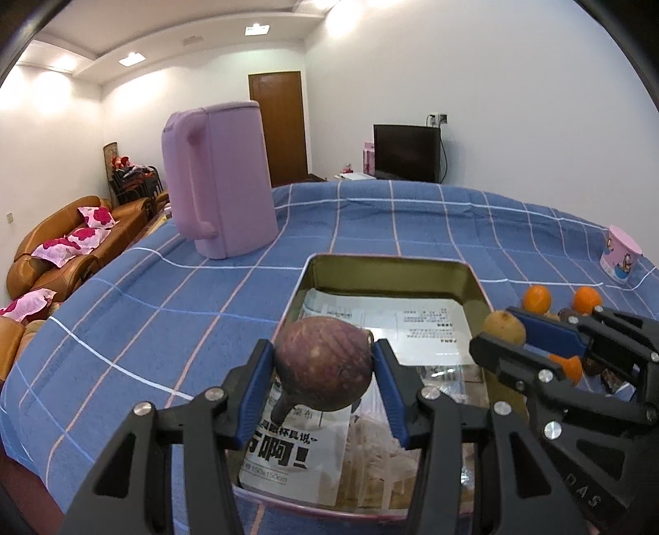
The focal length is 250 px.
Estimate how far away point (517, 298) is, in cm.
22.1
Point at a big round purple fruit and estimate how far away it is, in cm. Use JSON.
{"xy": [323, 361], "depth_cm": 9.8}
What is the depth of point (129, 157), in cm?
282.9
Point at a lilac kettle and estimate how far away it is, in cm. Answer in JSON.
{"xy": [213, 149], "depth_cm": 25.8}
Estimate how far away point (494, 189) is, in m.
1.145
